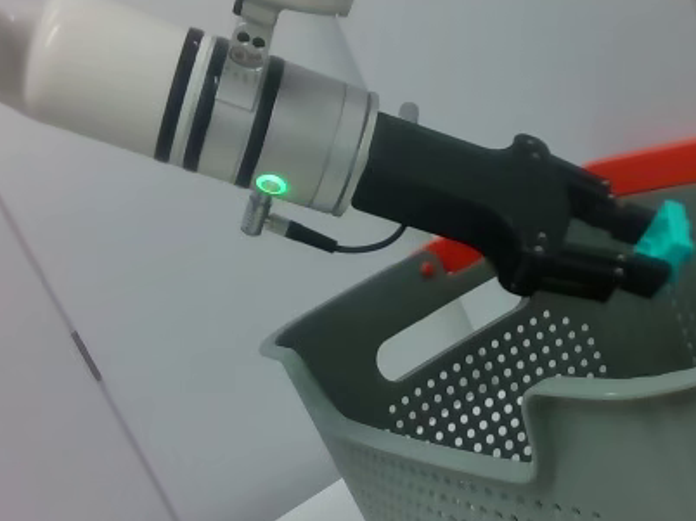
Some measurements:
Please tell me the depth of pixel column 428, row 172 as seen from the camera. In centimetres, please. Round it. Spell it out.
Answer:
Forty-five centimetres
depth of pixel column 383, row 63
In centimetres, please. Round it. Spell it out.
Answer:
Eighty-four centimetres
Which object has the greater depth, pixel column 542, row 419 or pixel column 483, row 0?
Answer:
Pixel column 483, row 0
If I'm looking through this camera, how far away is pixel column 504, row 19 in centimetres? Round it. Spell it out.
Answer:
Sixty-nine centimetres
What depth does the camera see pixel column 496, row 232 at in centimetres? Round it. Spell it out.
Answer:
Forty-six centimetres
